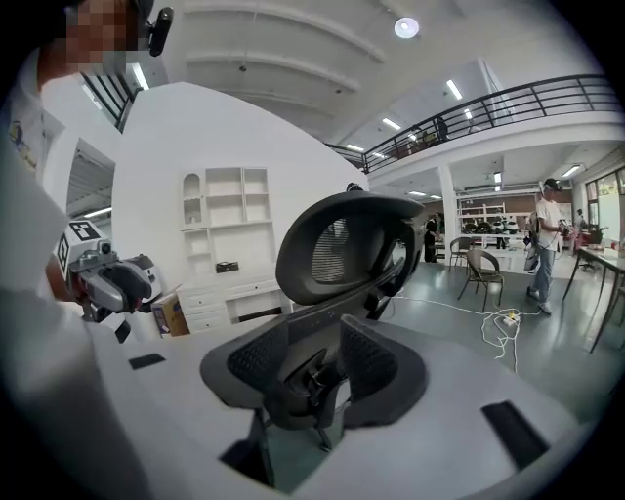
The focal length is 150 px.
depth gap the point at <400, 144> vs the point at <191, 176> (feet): 7.6
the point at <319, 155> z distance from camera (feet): 6.9
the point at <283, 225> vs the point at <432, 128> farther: point at <432, 128>
